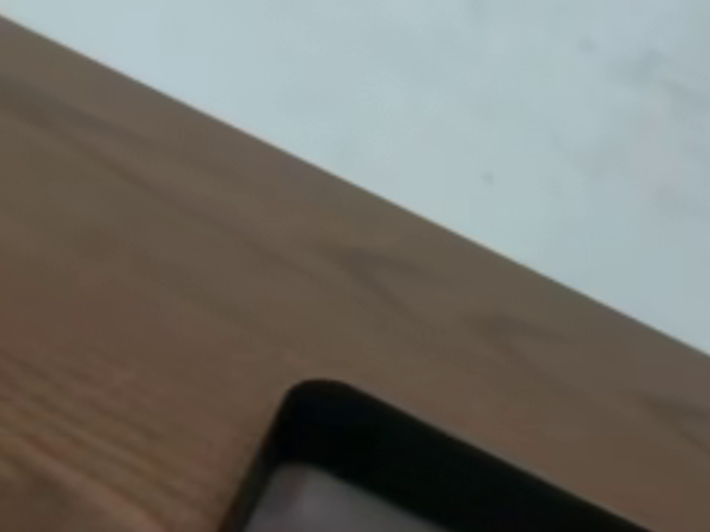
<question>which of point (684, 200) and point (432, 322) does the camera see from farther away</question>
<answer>point (684, 200)</answer>
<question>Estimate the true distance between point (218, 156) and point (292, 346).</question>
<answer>approx. 16.9 cm</answer>
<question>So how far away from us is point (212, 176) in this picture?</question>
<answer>approx. 53.7 cm</answer>
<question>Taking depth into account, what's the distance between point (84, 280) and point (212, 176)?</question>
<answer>approx. 14.2 cm</answer>
